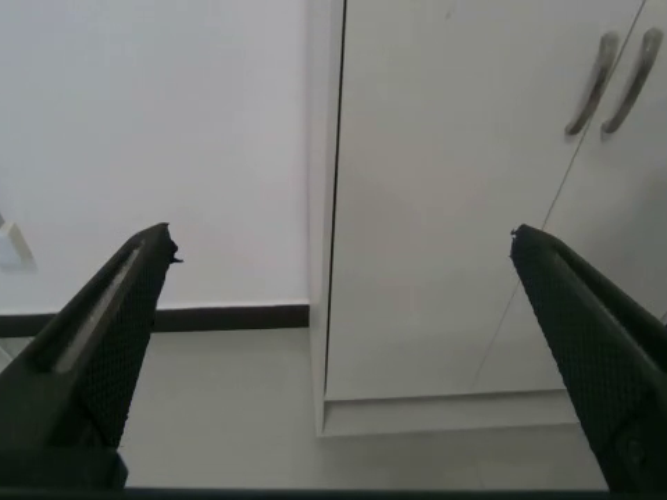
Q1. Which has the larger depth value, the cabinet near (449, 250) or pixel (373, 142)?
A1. cabinet near (449, 250)

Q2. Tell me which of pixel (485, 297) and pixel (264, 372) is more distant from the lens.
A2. pixel (264, 372)

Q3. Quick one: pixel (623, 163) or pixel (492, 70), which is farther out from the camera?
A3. pixel (623, 163)

